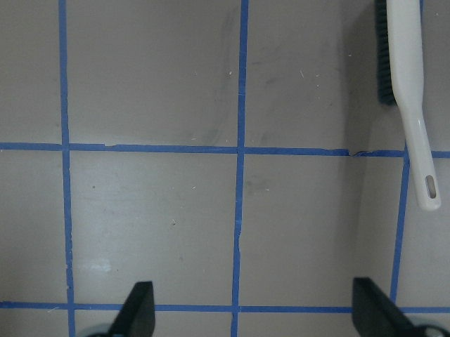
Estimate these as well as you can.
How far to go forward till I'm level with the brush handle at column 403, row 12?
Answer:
25.6 cm
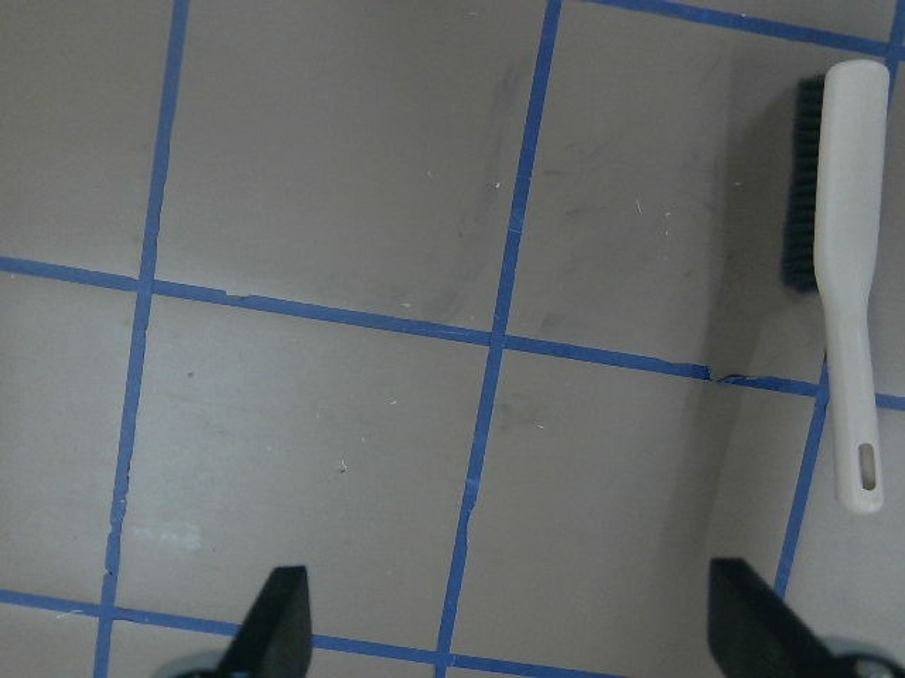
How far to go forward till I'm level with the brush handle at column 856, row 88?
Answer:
25.9 cm
